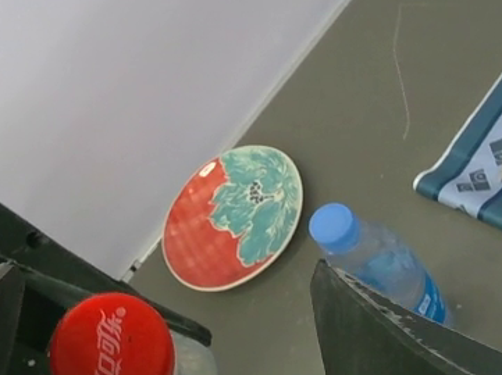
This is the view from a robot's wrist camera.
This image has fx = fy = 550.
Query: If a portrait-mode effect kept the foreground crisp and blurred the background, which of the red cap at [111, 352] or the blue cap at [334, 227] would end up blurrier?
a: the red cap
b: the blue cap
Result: b
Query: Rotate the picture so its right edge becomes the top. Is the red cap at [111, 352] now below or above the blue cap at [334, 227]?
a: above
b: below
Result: b
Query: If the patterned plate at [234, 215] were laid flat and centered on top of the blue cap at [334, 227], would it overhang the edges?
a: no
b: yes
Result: b
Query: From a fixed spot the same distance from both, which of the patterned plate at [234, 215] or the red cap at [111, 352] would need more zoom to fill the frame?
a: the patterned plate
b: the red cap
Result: b
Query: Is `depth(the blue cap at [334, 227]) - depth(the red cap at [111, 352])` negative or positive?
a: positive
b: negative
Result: a
